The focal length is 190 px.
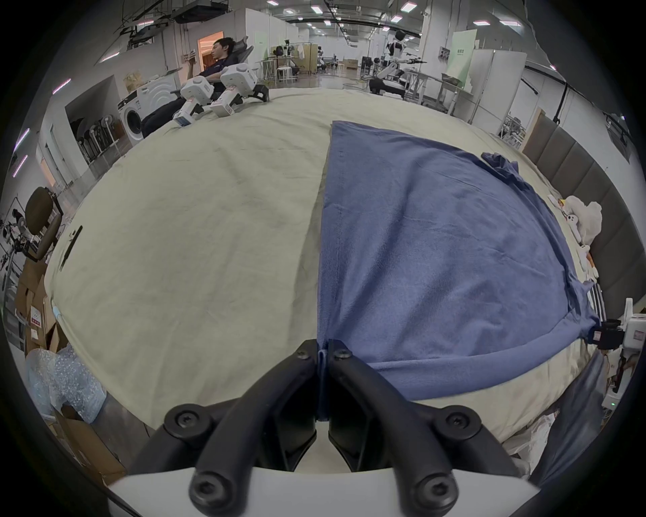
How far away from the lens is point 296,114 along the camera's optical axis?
0.393m

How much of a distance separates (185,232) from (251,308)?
12.9 cm

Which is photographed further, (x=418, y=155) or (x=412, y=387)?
(x=418, y=155)

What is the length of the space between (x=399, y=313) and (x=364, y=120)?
0.464 metres

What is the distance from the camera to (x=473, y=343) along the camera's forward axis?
0.401 ft

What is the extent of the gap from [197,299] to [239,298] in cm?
4.0

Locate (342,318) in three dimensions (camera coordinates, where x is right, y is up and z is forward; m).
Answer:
(0.014, -0.043, 0.133)

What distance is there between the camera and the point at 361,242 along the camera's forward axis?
16.9 cm

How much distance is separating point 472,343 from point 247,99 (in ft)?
3.143

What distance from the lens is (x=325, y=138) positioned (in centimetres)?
30.5

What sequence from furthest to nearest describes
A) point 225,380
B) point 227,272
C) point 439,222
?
point 439,222 > point 227,272 > point 225,380

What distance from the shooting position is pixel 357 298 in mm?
140

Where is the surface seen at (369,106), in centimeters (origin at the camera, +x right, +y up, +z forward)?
(15.4, 50.4, 48.8)

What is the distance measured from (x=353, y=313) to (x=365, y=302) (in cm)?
1.4

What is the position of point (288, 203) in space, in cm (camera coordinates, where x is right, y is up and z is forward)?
(-3.9, 6.1, 20.4)

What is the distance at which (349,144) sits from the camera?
282 mm

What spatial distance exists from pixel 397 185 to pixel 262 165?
0.190m

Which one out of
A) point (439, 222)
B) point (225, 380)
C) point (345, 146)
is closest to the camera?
point (225, 380)

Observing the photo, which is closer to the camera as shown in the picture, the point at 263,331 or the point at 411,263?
the point at 263,331

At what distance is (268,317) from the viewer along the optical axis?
13.7cm

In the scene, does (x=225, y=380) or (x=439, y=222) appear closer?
(x=225, y=380)

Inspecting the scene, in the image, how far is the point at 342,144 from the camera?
280mm

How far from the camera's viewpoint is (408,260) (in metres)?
0.163
